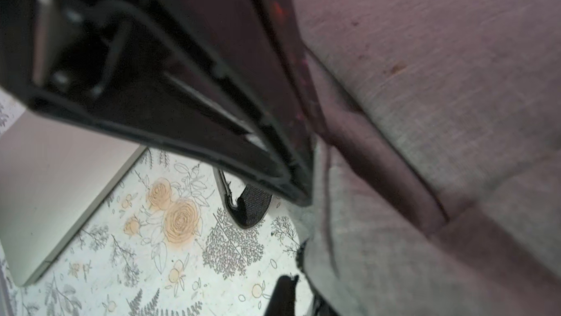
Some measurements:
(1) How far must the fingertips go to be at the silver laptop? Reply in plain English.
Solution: Something like 37.8 cm.
